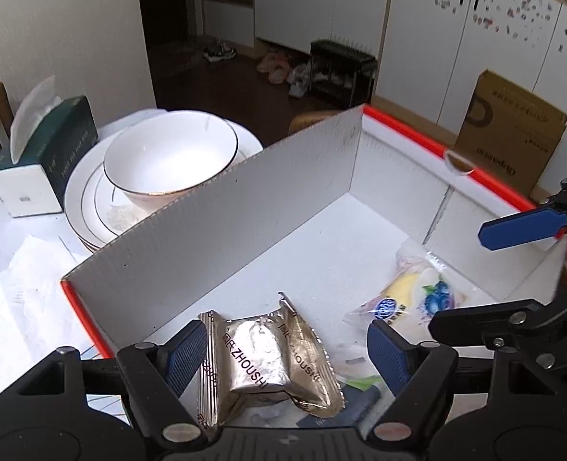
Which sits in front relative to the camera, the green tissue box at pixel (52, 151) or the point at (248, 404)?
The point at (248, 404)
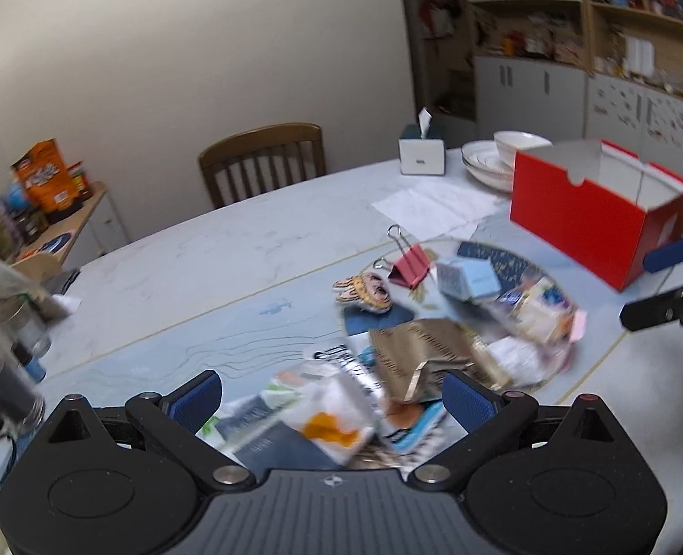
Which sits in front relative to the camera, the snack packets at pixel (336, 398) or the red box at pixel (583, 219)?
The snack packets
